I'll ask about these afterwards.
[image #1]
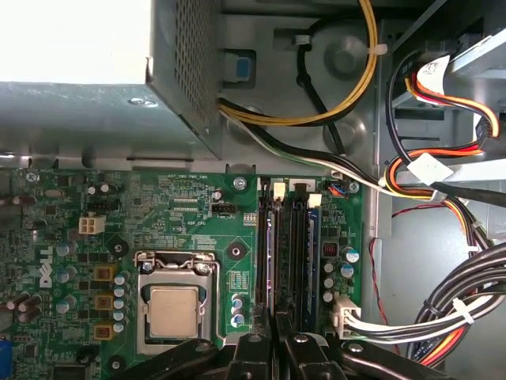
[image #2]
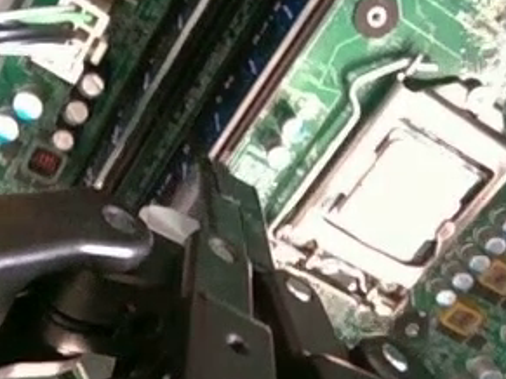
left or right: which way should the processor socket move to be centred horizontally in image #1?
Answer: right
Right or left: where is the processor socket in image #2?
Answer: right
